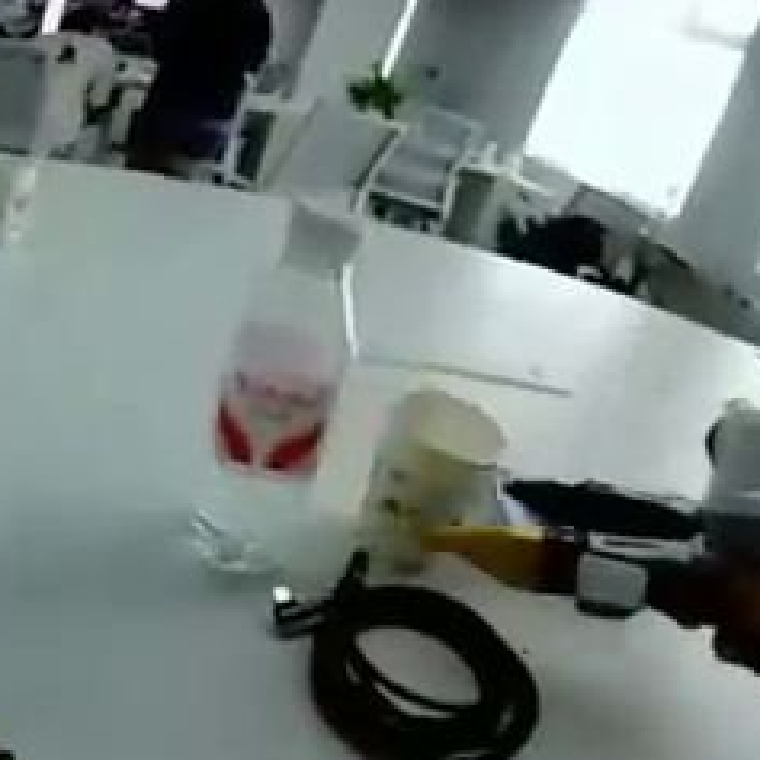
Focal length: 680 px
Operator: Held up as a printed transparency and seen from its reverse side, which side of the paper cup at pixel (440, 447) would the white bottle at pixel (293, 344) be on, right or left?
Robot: Right.
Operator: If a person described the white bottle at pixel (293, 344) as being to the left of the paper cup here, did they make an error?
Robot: No.
